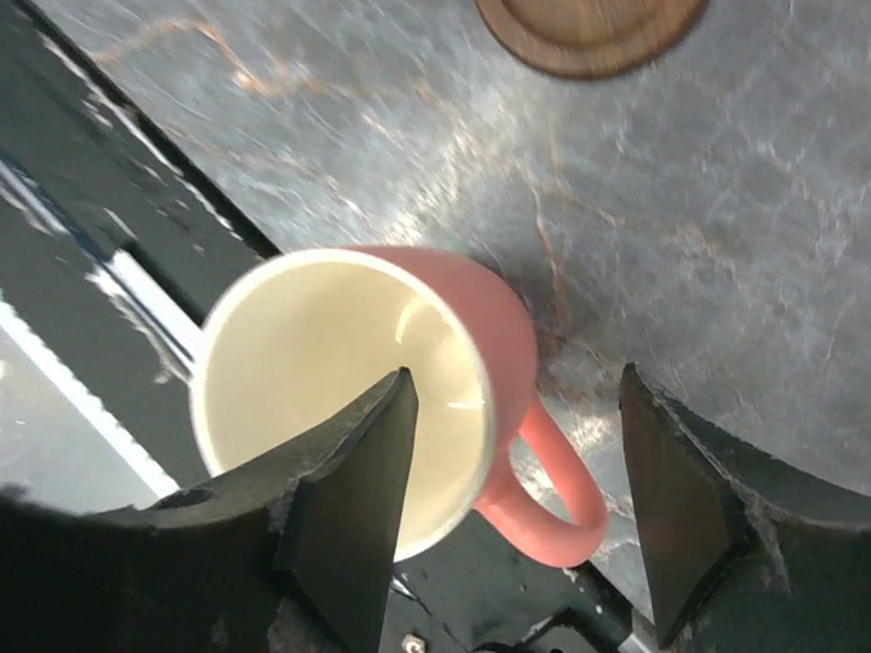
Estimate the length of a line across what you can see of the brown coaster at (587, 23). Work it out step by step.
Actual span ≈ 7.3 cm
Opposite edges: (487, 24), (692, 24)
Apparent span = 692 − 487 = 205 px
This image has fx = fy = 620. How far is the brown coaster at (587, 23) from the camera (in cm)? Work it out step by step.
Distance = focal length × actual span / apparent span = 620 × 7.3 / 205 = 22.1 cm
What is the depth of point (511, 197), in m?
0.240
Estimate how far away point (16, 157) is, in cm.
28.7
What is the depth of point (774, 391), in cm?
22.7
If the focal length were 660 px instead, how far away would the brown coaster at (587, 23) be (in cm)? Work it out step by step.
Distance = focal length × actual span / apparent span = 660 × 7.3 / 205 = 23.5 cm
